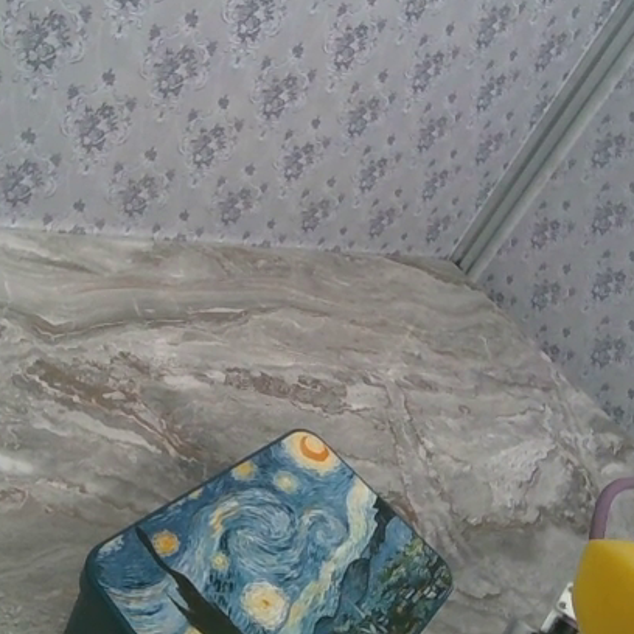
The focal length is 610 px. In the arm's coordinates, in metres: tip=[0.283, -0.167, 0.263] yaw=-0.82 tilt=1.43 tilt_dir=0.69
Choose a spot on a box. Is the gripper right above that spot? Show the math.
Box: at (268, 609)
Where the gripper would land: below the image
Gap right in the image ≈ 0.076 m
Gap up in the image ≈ 0.106 m
Image right, in the arm's axes = (cos(yaw), sin(yaw)) = (cos(-0.82), sin(-0.82)) = (0.682, -0.731)
Image up, in the arm's axes = (-sin(yaw), cos(yaw)) = (0.731, 0.682)
Move = gap right × image right + gap up × image up = 0.076 × (0.682, -0.731) + 0.106 × (0.731, 0.682) = (0.129, 0.017) m
Goal = tip + move = (0.283, -0.167) + (0.129, 0.017) = (0.412, -0.150) m
Length of the move = √(0.129² + 0.017²) = 0.130 m
Lined up (within 0.02 m)? 0.130 ≥ 0.02, so no
